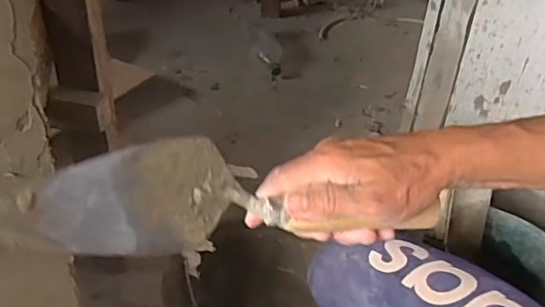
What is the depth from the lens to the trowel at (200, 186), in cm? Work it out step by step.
Edges: (32, 210), (369, 226)
Real size across the view ≈ 23.7 cm
Apparent size = √((369 − 32)² + (226 − 210)²) = 337 px
Focal length ≈ 580 px
Depth = focal length × real size / apparent size = 580 × 23.7 / 337 = 40.8 cm
